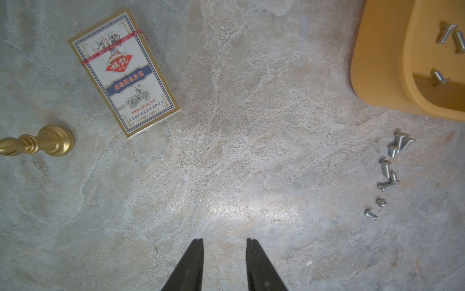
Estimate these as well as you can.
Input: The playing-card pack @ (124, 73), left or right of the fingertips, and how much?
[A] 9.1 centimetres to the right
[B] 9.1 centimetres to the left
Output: B
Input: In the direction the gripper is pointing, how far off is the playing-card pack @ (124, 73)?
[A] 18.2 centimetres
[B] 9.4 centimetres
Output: B
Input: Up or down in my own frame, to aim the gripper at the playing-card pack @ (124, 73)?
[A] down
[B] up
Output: B
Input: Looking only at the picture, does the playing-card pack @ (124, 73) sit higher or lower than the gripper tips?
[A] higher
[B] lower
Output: A
